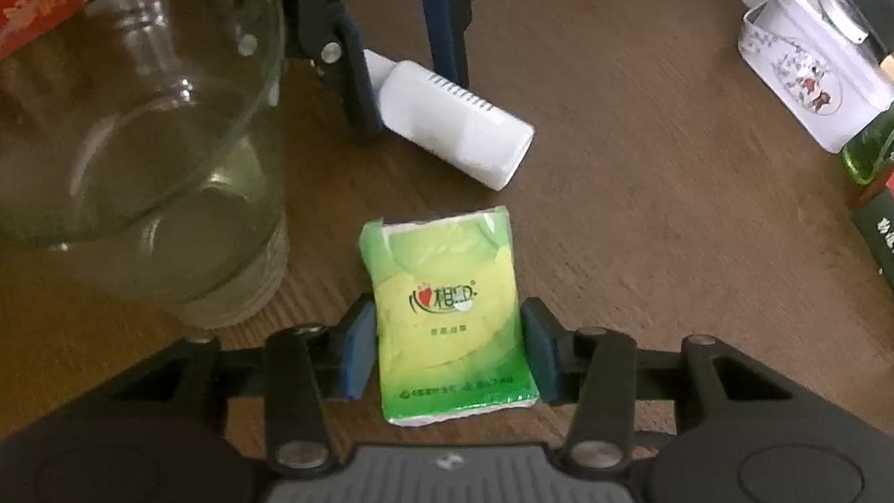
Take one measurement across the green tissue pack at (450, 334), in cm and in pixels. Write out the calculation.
Physical size ≈ 5.9 cm
Endpoints: (435, 220), (461, 417)
Size in pixels = √((461 − 435)² + (417 − 220)²) = 199 px
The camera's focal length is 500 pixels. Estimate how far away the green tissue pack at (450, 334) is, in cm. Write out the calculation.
Depth = focal length × physical size / size in pixels = 500 × 5.9 / 199 = 14.8 cm
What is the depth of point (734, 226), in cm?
21.6
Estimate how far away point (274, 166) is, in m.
0.110
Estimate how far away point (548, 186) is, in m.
0.210
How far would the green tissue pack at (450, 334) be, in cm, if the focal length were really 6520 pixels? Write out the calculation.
Depth = focal length × physical size / size in pixels = 6520 × 5.9 / 199 = 193.3 cm
